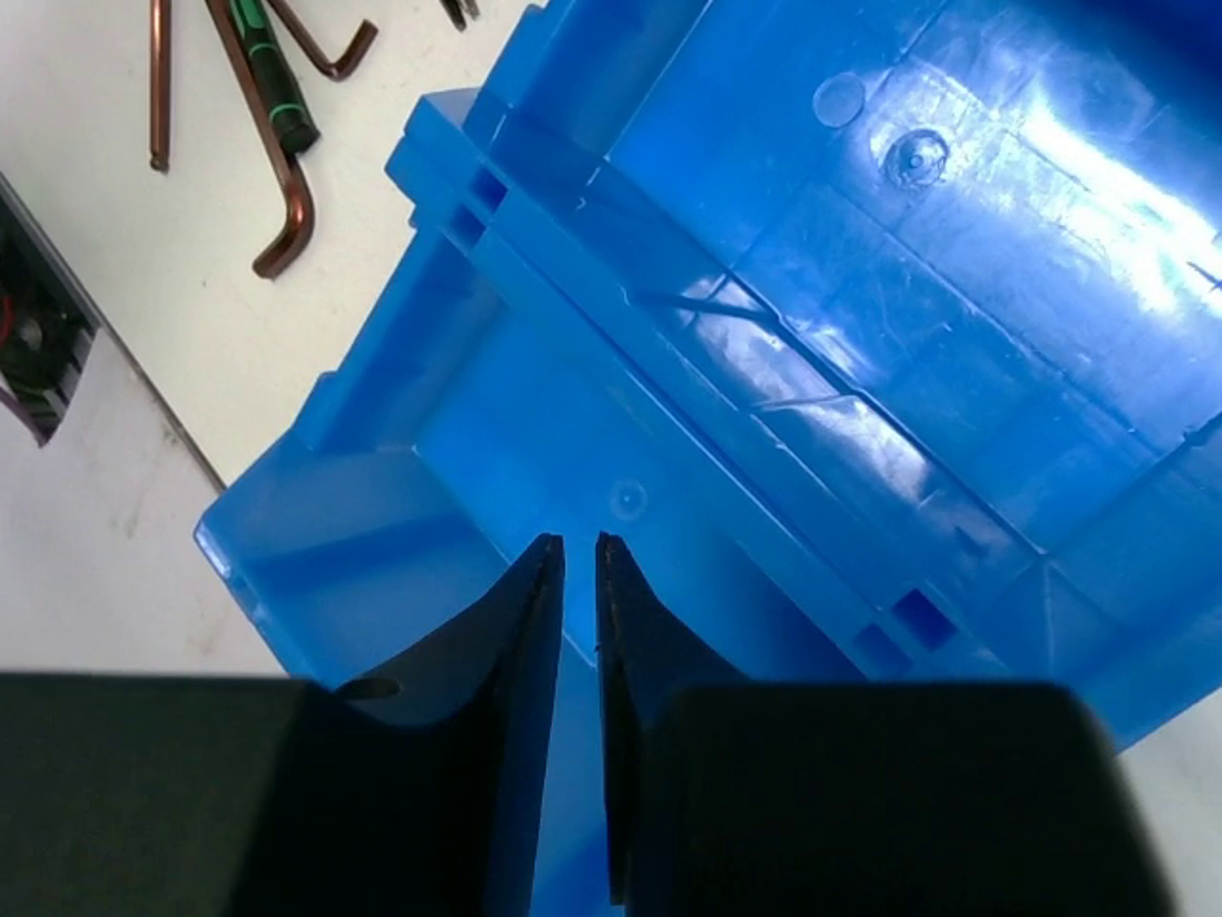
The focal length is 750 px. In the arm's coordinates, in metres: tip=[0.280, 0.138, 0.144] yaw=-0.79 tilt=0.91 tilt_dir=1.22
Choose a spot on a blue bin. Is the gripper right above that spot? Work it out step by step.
Blue bin: pixel (821, 300)
Where the gripper would land: (770, 489)
Error right in the picture ≈ 0.016 m
Error up in the picture ≈ 0.064 m
Picture right, in the arm's axes = (cos(yaw), sin(yaw)) = (cos(-0.79), sin(-0.79)) = (0.704, -0.710)
Picture up, in the arm's axes = (-sin(yaw), cos(yaw)) = (0.710, 0.704)
Move = error right · picture right + error up · picture up = 0.016 · (0.704, -0.710) + 0.064 · (0.710, 0.704) = (0.057, 0.034) m
New position = tip + move = (0.280, 0.138) + (0.057, 0.034) = (0.337, 0.172) m
Distance to move = √(0.057² + 0.034²) = 0.066 m
Lined up (within 0.02 m)? 0.066 ≥ 0.02, so no
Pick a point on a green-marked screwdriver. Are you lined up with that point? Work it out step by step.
Green-marked screwdriver: pixel (294, 128)
Where the gripper would land: (770, 489)
Error right in the picture ≈ -0.224 m
Error up in the picture ≈ 0.155 m
Picture right, in the arm's axes = (cos(yaw), sin(yaw)) = (cos(-0.79), sin(-0.79)) = (0.704, -0.710)
Picture up, in the arm's axes = (-sin(yaw), cos(yaw)) = (0.710, 0.704)
Move = error right · picture right + error up · picture up = -0.224 · (0.704, -0.710) + 0.155 · (0.710, 0.704) = (-0.048, 0.268) m
New position = tip + move = (0.280, 0.138) + (-0.048, 0.268) = (0.232, 0.406) m
Distance to move = √((-0.048)² + 0.268²) = 0.272 m
Lined up (within 0.02 m)? 0.272 ≥ 0.02, so no
